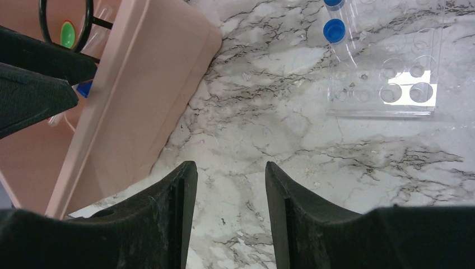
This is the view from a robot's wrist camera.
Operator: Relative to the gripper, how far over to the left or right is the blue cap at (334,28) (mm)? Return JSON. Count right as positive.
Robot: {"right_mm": 66}
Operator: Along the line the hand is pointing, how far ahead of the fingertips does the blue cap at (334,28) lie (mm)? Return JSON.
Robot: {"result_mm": 69}
